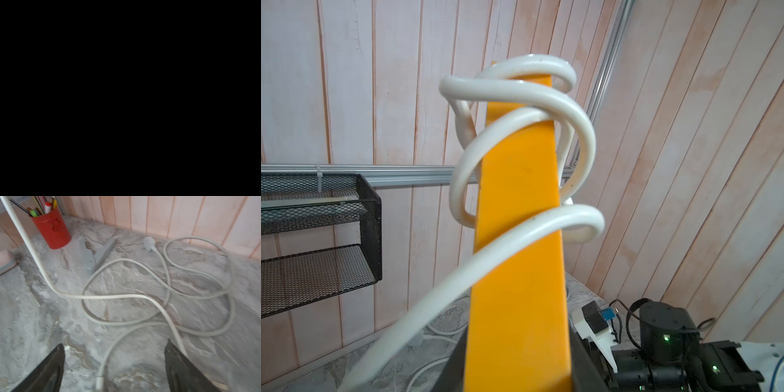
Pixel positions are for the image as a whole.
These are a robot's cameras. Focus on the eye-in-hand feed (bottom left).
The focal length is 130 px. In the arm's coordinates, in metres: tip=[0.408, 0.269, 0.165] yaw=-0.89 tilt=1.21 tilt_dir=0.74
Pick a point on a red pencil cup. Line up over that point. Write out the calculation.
Red pencil cup: pixel (51, 228)
Where the gripper would land: (132, 379)
Gap right in the picture: about -0.225 m
Gap up in the picture: about 0.365 m
Picture right, in the arm's axes = (cos(yaw), sin(yaw)) = (cos(-0.89), sin(-0.89)) = (0.629, -0.777)
Picture up, in the arm's axes = (-sin(yaw), cos(yaw)) = (0.777, 0.629)
Move = gap right * picture right + gap up * picture up = -0.225 * (0.629, -0.777) + 0.365 * (0.777, 0.629) = (0.142, 0.404) m
Target = tip + move = (0.408, 0.269) + (0.142, 0.404) = (0.550, 0.673) m
Distance to move = sqrt(0.142^2 + 0.404^2) = 0.428 m
Already lined up (within 0.02 m)? 0.428 >= 0.02, so no
